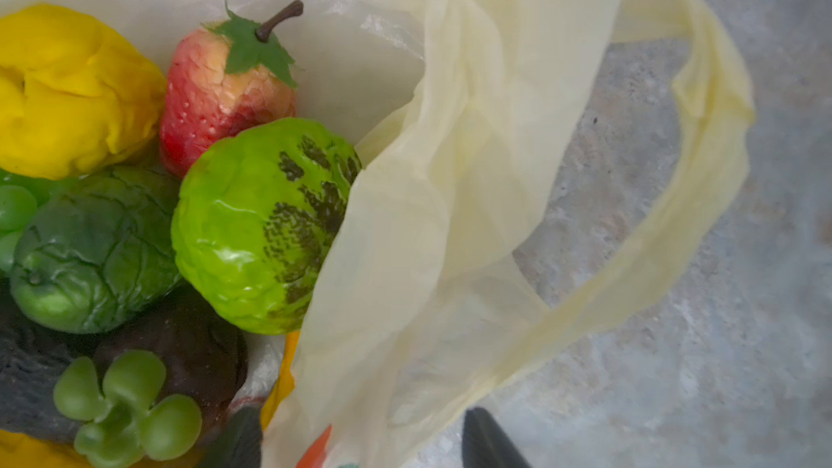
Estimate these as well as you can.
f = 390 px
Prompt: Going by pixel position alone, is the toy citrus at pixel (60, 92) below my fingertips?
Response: No.

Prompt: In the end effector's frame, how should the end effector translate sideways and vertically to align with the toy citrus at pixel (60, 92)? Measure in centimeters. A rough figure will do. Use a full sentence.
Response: To line the gripper up with the toy citrus at pixel (60, 92) in its own frame, it should move 10 centimeters left and 6 centimeters up.

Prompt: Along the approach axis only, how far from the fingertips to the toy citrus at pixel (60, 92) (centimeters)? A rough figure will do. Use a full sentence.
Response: In the gripper's forward direction, the gap from the tips to the toy citrus at pixel (60, 92) measures 7 centimeters.

